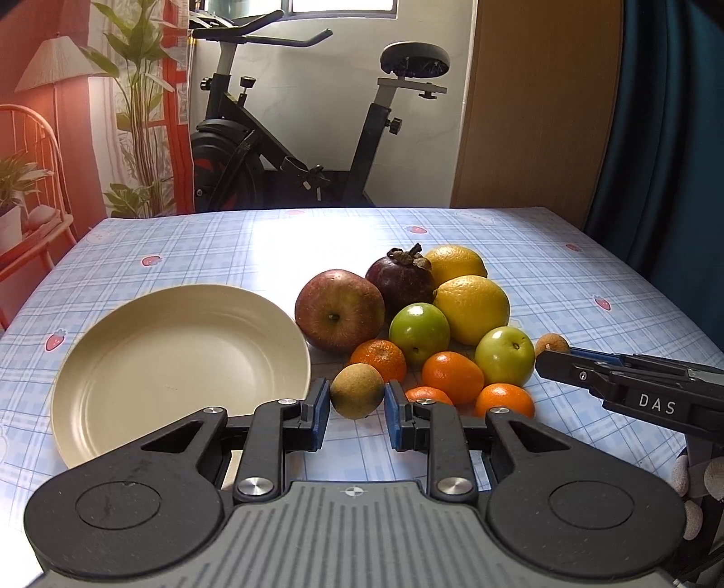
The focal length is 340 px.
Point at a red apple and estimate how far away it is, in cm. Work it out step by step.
Position in the image: (338, 309)
Edge pixels: (302, 332), (376, 287)
Size in pixels = sqrt((376 - 302)^2 + (332 - 287)^2) = 87 px
True size ≈ 6.1 cm
Distance = focal length * true size / size in pixels = 340 * 6.1 / 87 = 23.8 cm
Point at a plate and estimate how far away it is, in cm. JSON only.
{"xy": [182, 350], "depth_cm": 24.1}
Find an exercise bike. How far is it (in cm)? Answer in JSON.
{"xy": [230, 144], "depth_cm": 102.7}
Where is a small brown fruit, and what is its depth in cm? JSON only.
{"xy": [551, 342], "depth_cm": 20.1}
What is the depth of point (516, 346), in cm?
22.2
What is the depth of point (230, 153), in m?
1.044
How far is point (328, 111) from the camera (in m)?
1.179
